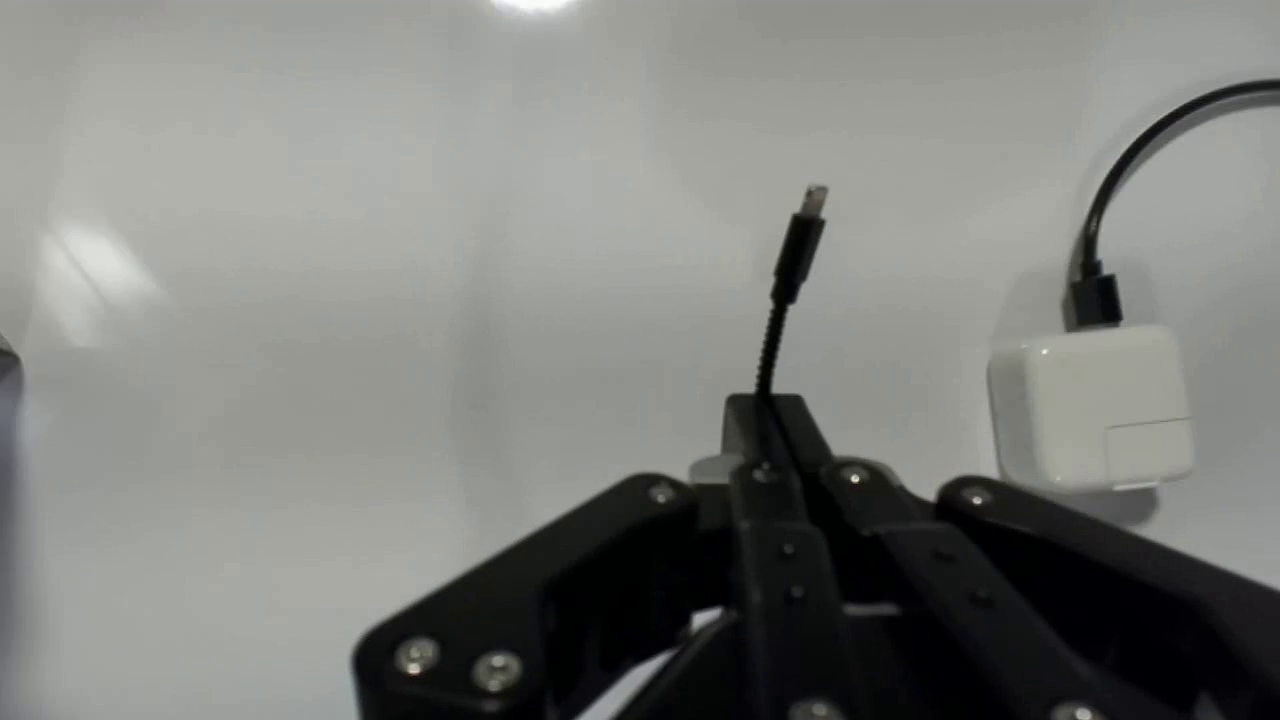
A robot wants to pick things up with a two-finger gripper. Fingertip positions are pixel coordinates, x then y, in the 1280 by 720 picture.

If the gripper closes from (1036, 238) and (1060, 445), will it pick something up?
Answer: No

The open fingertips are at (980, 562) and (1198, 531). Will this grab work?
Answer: No

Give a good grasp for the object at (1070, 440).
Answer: [[1042, 319], [1060, 503]]

